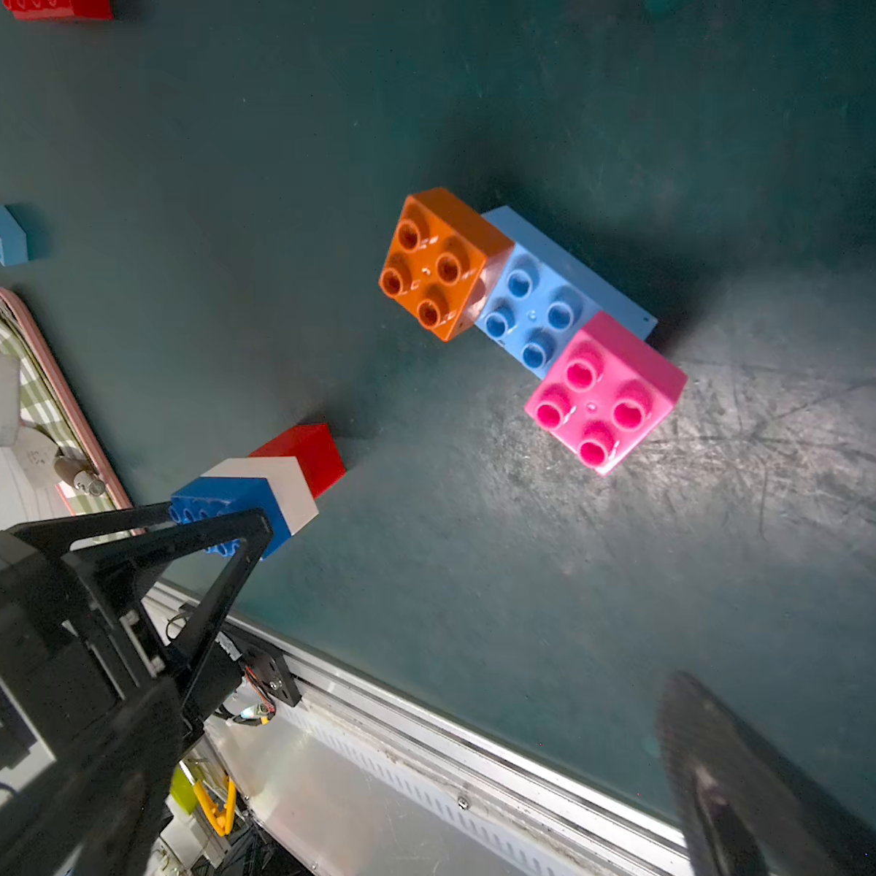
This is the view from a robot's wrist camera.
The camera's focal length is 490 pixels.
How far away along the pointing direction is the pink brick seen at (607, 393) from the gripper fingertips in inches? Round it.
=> 3 inches.
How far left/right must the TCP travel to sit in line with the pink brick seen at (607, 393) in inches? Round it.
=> 2 inches right.
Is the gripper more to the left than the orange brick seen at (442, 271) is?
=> Yes.
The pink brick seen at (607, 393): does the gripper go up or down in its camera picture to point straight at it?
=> Up.
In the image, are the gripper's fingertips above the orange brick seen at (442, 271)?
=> No.
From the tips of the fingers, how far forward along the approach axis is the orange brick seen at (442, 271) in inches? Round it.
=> 4 inches.
